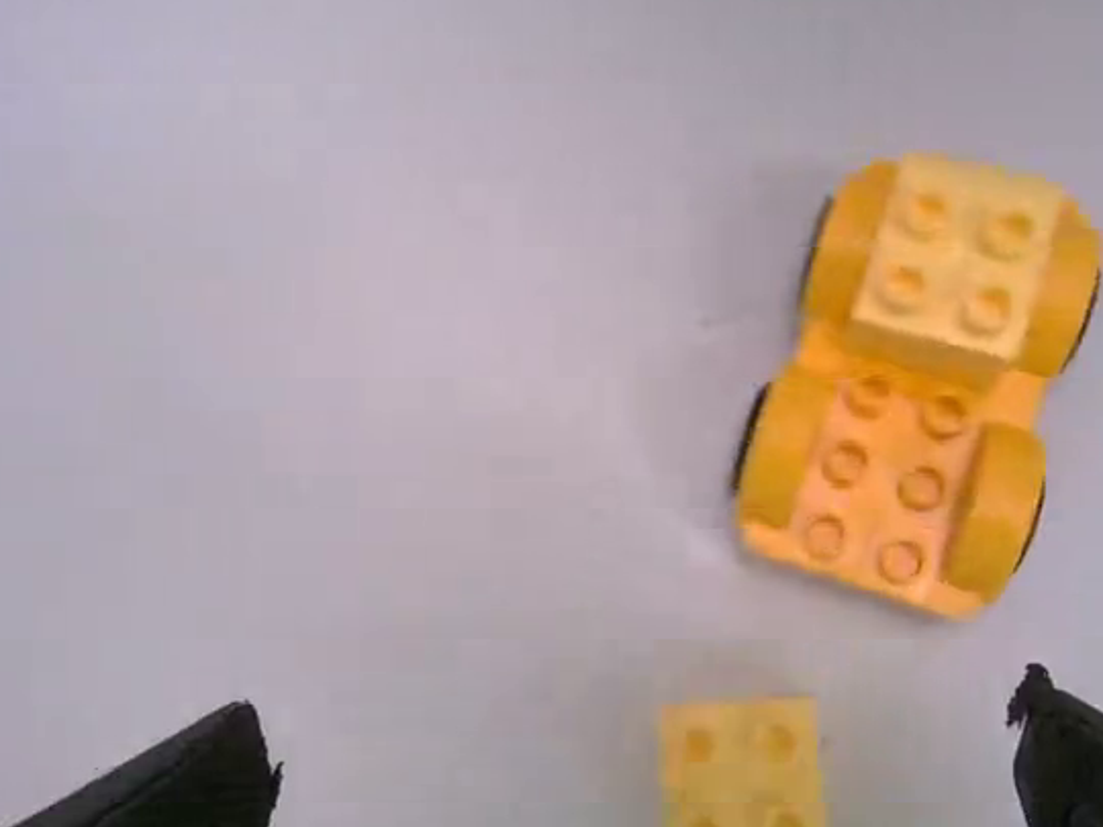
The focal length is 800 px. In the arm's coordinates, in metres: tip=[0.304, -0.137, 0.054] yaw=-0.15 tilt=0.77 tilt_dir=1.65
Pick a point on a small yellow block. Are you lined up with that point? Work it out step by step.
Small yellow block: pixel (746, 821)
Where the gripper would land if lowered vertically: (717, 719)
Error right in the image ~ 0.006 m
Error up in the image ~ -0.019 m
Image right, in the arm's axes = (cos(yaw), sin(yaw)) = (cos(-0.15), sin(-0.15)) = (0.989, -0.149)
Image up, in the arm's axes = (-sin(yaw), cos(yaw)) = (0.149, 0.989)
Move = error right * image right + error up * image up = 0.006 * (0.989, -0.149) + (-0.019) * (0.149, 0.989) = (0.003, -0.020) m
Goal = tip + move = (0.304, -0.137) + (0.003, -0.020) = (0.307, -0.157) m
Length of the move = sqrt(0.003**2 + (-0.020)**2) = 0.02022 m
Lined up (within 0.02 m)? 0.02022 >= 0.02, so no
